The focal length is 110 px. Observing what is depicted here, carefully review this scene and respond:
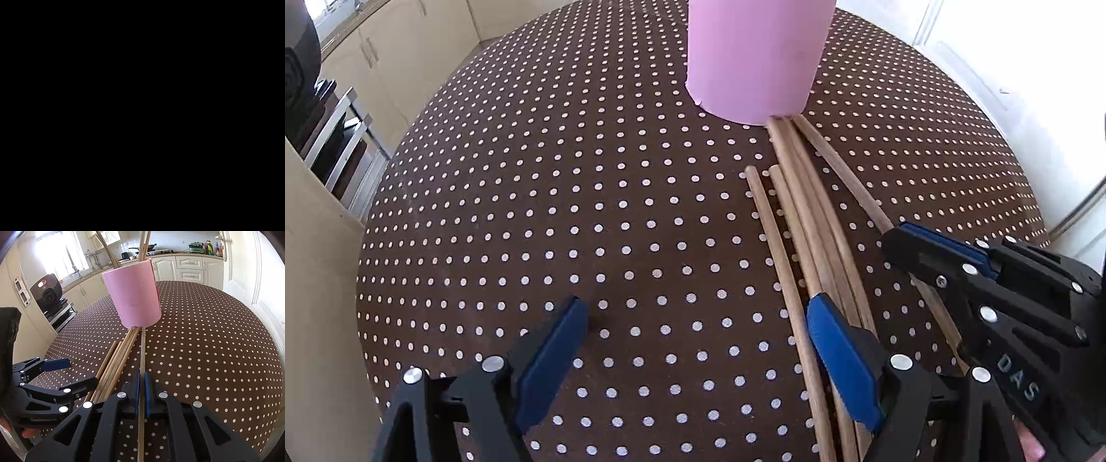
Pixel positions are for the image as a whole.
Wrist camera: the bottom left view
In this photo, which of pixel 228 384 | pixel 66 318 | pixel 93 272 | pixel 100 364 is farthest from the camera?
pixel 93 272

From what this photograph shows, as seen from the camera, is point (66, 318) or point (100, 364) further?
point (66, 318)

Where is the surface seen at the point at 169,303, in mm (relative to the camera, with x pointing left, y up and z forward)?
(-58, 94, 216)

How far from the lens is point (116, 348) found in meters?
0.157

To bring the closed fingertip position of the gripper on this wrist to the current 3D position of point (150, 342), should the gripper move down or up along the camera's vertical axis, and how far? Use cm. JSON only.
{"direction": "up", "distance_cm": 4.3}

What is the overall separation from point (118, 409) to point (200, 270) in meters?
1.623

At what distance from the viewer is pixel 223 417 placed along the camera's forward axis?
68 millimetres

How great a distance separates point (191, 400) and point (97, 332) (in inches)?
7.77

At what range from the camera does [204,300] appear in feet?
0.661

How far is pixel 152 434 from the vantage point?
7.9cm

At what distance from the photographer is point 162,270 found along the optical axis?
128.7cm

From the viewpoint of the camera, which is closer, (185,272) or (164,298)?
(164,298)

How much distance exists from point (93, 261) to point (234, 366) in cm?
252.9

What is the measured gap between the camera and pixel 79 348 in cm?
18.9

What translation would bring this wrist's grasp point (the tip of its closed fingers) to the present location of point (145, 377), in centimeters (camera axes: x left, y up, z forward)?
(-0.2, 0.6, -2.0)

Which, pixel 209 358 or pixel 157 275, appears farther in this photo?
pixel 157 275

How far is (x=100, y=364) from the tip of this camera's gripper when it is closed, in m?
0.067

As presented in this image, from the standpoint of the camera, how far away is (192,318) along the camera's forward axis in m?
0.169

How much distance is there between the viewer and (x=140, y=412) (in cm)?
9.4

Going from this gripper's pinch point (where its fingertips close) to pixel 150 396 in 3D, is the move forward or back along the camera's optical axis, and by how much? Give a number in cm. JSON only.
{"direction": "back", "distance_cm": 5.2}

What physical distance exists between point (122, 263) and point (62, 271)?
42.67 inches

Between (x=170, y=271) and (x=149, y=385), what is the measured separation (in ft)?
5.392

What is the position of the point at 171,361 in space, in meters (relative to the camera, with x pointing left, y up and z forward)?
(-0.034, -0.017, 0.127)

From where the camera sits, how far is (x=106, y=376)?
131 mm

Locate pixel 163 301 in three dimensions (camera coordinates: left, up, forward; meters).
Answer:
(-0.046, 0.104, 0.228)

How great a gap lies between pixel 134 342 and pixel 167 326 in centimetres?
5.8

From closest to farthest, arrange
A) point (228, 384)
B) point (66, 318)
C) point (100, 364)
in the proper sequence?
1. point (228, 384)
2. point (100, 364)
3. point (66, 318)
